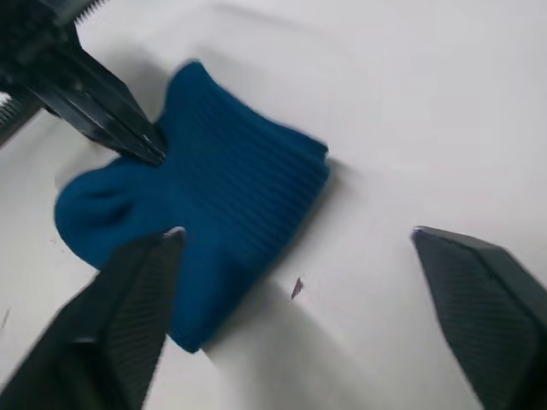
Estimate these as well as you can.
Point column 185, row 338 has a depth from the camera of 11 cm.
From the camera, point column 183, row 67 is more distant than point column 335, row 352 by 6 cm.
In terms of distance to the camera, between point column 63, row 98 and point column 345, row 283 the larger belongs to point column 63, row 98.
Relative to the camera, point column 91, row 107 sits at a depth of 15 cm.
The image puts point column 463, row 354 at a depth of 8 cm.
